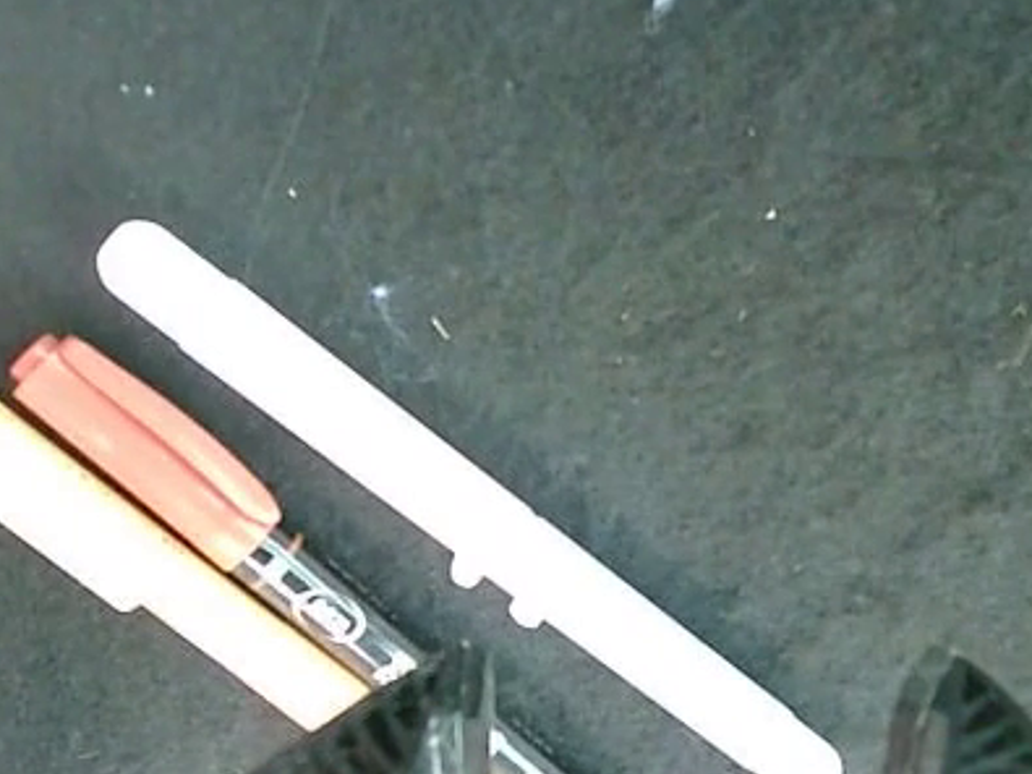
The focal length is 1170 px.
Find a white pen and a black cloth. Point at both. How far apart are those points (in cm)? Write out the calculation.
White pen: at (463, 516), depth ~ 18.8 cm
Black cloth: at (1009, 200), depth ~ 18.7 cm
Offset in the image plane ~ 10.0 cm
Depth offset = 18.8 - 18.7 = 0.1 cm
Distance = sqrt(offset in the image plane**2 + depth offset**2) = sqrt(10.0**2 + 0.1**2) = 10.0 cm
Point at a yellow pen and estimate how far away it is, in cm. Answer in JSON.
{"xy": [45, 474], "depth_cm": 16.8}
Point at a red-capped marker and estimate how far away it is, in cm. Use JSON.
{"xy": [160, 435], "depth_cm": 17.0}
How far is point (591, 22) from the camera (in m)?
0.169
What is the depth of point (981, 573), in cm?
20.6
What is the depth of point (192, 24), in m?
0.161
